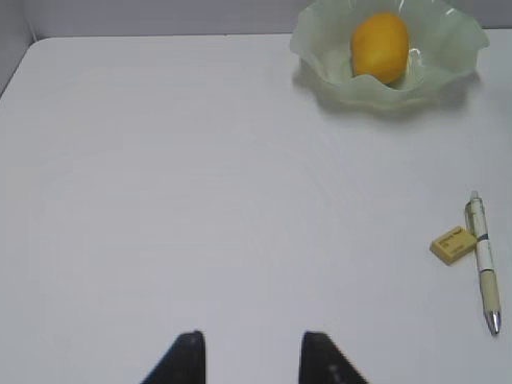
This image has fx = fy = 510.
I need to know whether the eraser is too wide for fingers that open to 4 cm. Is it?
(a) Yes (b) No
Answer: b
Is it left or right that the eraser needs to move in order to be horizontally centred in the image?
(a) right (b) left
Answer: b
